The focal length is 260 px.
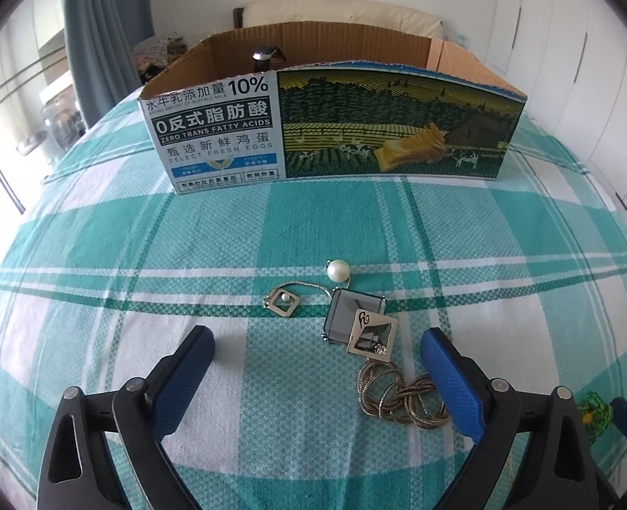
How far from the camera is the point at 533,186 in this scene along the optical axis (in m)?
0.19

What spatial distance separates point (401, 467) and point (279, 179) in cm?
18.3

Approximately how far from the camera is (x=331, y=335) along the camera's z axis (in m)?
0.11

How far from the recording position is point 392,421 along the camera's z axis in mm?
90

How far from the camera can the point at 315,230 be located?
5.96 inches

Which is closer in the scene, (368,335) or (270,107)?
(368,335)

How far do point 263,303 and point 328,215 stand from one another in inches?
2.67

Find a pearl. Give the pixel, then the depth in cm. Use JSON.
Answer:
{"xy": [339, 270], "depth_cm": 12.6}

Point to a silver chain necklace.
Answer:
(397, 396)

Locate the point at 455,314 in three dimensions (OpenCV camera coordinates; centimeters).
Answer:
(7.4, 3.1, 11.9)

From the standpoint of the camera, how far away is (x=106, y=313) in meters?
0.12

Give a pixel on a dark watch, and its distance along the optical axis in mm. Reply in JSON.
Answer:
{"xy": [265, 58], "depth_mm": 197}

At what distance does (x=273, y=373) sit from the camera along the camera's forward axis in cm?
10.5

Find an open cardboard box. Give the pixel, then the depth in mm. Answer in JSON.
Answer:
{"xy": [331, 126], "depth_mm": 146}

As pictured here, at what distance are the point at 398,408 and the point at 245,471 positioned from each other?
0.07 meters

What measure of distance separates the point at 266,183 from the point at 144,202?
10.1cm

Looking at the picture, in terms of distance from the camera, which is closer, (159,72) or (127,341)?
(127,341)

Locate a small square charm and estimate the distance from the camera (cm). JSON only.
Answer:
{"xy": [284, 304], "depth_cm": 12.4}

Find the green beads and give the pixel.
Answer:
(593, 413)

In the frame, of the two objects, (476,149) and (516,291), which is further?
(476,149)

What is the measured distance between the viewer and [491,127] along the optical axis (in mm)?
143

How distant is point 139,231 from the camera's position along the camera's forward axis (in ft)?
0.51

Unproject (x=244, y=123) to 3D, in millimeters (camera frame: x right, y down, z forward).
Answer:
(-41, -78, 138)
